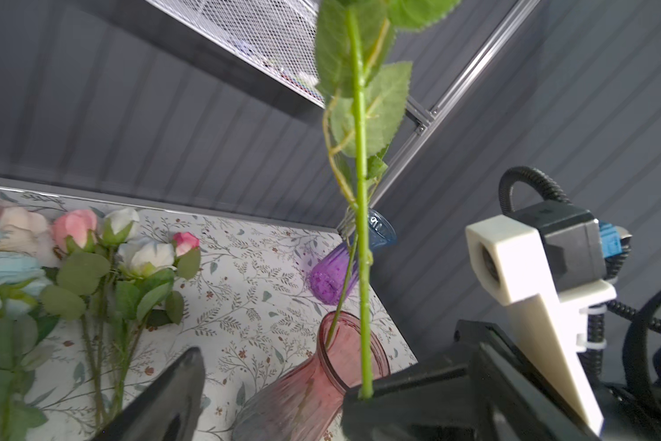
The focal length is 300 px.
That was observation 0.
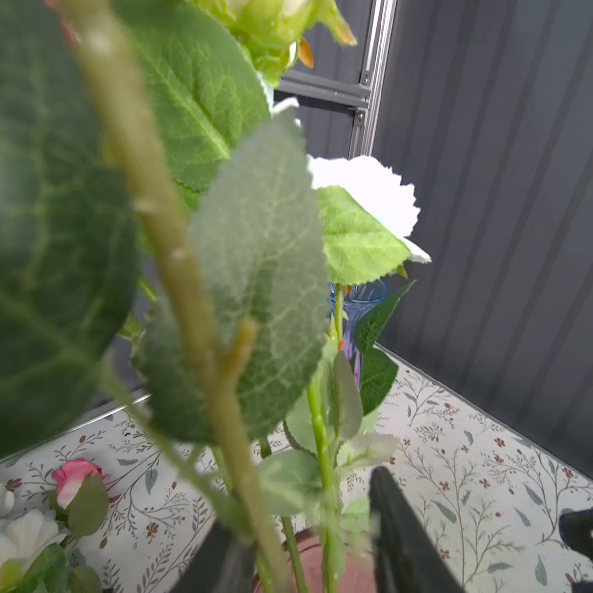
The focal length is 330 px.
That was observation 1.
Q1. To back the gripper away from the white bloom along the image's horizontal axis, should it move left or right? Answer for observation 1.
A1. right

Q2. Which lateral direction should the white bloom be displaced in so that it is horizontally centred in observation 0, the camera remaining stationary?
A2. right

